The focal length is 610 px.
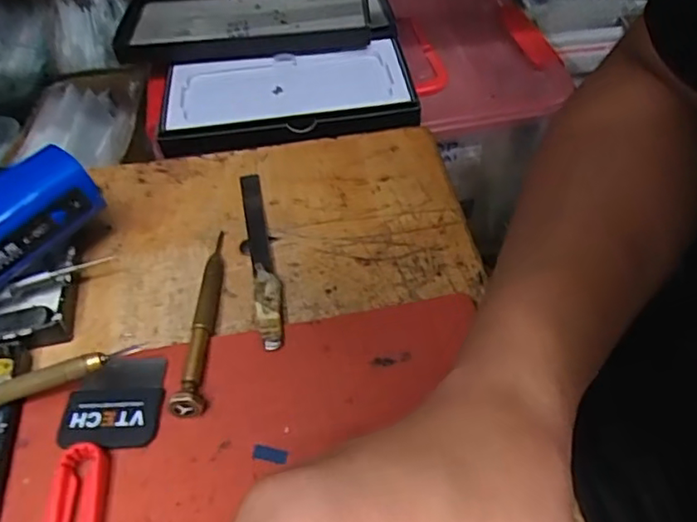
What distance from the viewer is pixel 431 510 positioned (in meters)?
0.140

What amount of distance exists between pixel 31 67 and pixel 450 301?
1.667 feet

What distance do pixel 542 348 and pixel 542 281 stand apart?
0.033 m

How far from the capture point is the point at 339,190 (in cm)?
34.7

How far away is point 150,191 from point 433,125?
7.66 inches

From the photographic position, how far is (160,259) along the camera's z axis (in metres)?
0.319

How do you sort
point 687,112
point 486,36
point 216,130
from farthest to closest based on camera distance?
point 486,36
point 216,130
point 687,112

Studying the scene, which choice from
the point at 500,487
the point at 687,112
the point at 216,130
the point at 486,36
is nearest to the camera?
the point at 500,487

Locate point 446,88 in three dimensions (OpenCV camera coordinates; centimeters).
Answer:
(7.5, -13.1, 45.6)

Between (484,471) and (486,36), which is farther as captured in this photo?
(486,36)

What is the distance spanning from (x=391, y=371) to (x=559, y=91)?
27.6cm

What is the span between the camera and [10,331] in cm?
27.4

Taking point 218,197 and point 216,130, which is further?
point 216,130

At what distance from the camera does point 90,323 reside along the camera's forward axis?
0.295m

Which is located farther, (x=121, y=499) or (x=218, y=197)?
(x=218, y=197)

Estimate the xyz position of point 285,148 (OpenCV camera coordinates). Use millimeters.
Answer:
(-38, -69, 374)

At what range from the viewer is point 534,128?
452 millimetres

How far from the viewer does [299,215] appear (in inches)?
13.17

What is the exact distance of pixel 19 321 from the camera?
0.926ft

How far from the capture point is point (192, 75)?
444 millimetres

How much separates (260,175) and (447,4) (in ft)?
0.958

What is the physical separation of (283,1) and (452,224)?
272 mm

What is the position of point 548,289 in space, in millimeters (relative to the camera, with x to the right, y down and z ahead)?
(71, 10, 213)
